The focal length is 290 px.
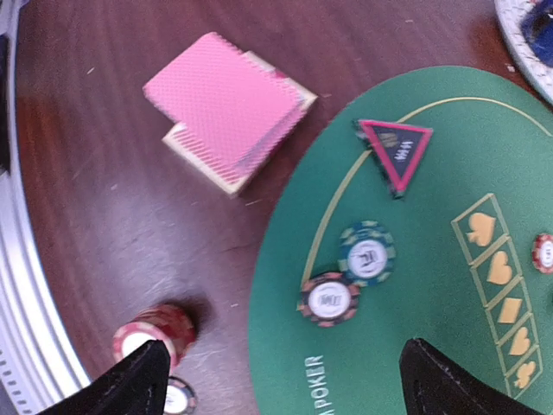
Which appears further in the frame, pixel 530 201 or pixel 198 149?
pixel 530 201

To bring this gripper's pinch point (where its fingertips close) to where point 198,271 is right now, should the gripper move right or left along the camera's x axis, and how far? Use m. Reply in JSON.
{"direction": "left", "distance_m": 0.060}

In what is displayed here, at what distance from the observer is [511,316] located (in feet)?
0.676

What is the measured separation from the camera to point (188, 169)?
0.683 ft

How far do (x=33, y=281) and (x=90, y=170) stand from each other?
0.374 ft

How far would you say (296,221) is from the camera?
0.676 ft

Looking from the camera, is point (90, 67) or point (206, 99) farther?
point (90, 67)

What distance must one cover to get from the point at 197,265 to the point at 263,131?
0.339ft

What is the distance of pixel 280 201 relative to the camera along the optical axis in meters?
0.207

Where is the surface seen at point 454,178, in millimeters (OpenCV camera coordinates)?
(147, -23, 218)

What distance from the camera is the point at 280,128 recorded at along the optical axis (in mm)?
191

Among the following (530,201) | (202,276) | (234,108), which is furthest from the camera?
(530,201)

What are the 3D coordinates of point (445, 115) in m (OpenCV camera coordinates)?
(0.147, -0.080, 0.225)

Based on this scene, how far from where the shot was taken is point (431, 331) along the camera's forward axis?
201 millimetres

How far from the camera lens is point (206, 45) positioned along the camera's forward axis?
0.184 metres

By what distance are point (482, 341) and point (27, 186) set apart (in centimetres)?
43.7

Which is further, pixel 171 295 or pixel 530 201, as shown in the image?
pixel 530 201

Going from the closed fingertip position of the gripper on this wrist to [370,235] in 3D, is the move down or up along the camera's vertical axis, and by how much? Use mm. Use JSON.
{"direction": "up", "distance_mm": 33}

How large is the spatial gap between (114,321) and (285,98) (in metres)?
0.206

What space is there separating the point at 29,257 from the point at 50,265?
2.7 centimetres

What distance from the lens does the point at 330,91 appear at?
0.732 feet

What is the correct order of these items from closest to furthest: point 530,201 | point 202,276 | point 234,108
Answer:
point 234,108
point 202,276
point 530,201

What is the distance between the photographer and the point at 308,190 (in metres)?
0.209

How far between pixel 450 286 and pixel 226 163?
19.7 centimetres

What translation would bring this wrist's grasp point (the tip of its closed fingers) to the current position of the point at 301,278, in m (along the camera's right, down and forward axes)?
(0.013, -0.003, 0.109)

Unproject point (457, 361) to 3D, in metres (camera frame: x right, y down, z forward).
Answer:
(0.154, 0.136, 0.199)

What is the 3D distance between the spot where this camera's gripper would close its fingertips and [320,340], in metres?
0.116
